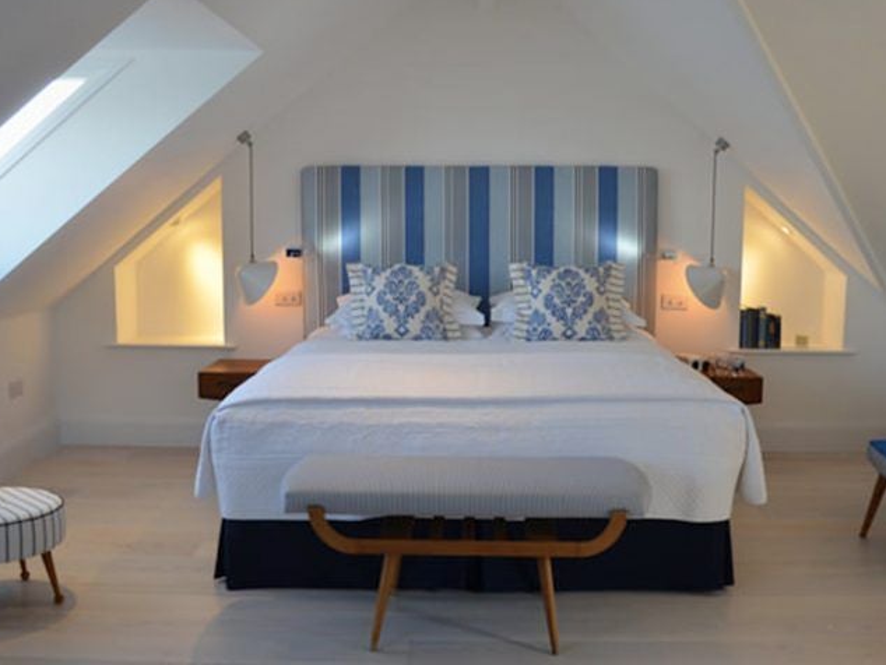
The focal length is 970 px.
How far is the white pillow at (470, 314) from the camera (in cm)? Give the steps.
Edges: (453, 314), (484, 314)
True span ~ 15.0 cm
Span in the image = 484 - 453 = 31 px
Distance = focal length * true span / span in the image = 970 * 15.0 / 31 = 469.4 cm
